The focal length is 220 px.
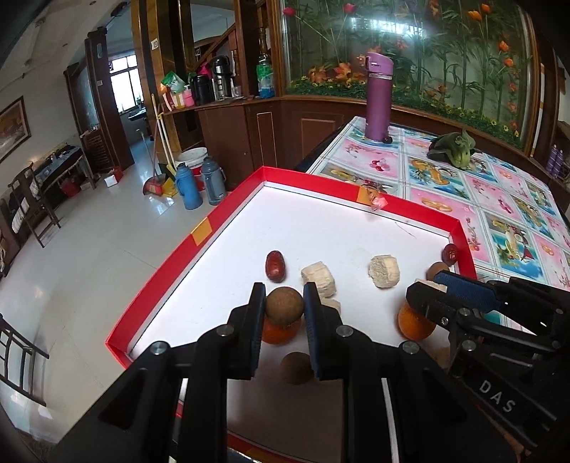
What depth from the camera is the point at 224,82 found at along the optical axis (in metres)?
1.330

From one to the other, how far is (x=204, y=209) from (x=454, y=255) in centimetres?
162.4

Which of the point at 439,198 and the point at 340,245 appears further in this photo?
the point at 439,198

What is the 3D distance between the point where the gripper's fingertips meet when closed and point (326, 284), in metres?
0.035

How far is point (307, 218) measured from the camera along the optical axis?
0.238m

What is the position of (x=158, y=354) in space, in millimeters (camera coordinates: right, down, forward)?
(-45, 43, 61)

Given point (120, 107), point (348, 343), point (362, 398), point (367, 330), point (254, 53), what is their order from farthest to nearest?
point (120, 107) → point (254, 53) → point (367, 330) → point (348, 343) → point (362, 398)

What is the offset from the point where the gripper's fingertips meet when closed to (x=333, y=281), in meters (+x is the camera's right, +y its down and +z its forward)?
(0.036, -0.002, 0.020)

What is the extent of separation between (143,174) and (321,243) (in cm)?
286.7

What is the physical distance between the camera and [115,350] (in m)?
0.107

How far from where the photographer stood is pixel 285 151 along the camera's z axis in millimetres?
1497

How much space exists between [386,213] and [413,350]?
0.664ft

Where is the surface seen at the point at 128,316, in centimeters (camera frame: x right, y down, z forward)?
(-11.6, 6.2, 12.7)

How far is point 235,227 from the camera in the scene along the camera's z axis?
227mm

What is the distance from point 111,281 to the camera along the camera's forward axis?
1087mm

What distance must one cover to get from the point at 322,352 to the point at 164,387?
0.186 ft

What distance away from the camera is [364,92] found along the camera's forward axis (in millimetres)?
1044

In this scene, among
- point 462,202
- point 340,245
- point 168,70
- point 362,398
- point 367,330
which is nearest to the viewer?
point 362,398

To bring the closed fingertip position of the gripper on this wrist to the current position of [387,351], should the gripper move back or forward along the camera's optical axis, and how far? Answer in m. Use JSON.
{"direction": "back", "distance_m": 0.062}

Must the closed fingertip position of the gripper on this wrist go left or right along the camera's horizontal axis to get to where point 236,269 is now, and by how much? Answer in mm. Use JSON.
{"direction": "left", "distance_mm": 41}

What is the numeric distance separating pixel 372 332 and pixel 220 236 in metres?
0.166

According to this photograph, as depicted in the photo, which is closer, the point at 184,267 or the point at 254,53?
the point at 184,267

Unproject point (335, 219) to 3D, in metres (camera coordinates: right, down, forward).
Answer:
(0.057, -0.017, 0.236)

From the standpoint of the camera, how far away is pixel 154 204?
1720mm

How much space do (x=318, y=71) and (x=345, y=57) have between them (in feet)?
0.662

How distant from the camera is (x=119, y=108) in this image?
10.196 feet

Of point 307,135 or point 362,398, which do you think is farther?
point 307,135
